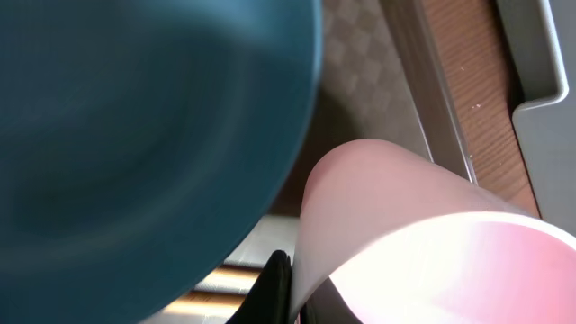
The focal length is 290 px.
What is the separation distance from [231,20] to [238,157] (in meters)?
0.061

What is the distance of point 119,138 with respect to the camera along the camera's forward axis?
0.417 feet

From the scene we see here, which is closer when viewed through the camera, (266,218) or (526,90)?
(266,218)

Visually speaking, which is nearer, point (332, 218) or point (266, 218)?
point (332, 218)

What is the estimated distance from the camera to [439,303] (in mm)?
112

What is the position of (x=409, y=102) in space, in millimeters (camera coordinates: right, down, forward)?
(73, -37, 180)

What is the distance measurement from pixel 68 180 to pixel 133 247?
0.140 ft

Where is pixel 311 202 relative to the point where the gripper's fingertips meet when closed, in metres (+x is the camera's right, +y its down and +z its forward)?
(0.009, -0.019, 0.012)

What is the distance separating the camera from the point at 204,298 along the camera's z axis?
0.141 meters

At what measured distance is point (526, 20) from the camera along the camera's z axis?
18.5 cm

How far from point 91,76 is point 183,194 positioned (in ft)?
0.208

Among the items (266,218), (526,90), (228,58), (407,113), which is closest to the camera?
(228,58)

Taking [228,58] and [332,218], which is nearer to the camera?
[332,218]

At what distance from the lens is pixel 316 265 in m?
0.070

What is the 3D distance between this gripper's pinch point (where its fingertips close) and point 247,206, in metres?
0.025

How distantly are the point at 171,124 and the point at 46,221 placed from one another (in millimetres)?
63

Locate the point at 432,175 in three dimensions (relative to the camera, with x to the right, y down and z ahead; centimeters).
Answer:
(4.2, 0.4, 8.6)

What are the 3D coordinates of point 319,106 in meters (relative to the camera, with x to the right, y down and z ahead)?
(0.015, -0.031, 0.159)

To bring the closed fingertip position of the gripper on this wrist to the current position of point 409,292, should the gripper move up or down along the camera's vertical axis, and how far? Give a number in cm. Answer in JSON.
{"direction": "down", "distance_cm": 1.9}

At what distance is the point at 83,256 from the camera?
0.110m

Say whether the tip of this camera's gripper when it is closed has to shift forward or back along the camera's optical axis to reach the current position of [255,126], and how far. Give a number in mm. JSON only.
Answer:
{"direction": "forward", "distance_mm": 26}

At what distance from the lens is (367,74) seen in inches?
6.64

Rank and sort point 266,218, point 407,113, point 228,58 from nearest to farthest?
point 228,58 → point 266,218 → point 407,113

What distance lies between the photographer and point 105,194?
0.412 feet

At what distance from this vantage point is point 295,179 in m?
0.157

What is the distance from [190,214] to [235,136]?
0.037 metres

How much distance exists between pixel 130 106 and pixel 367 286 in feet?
0.419
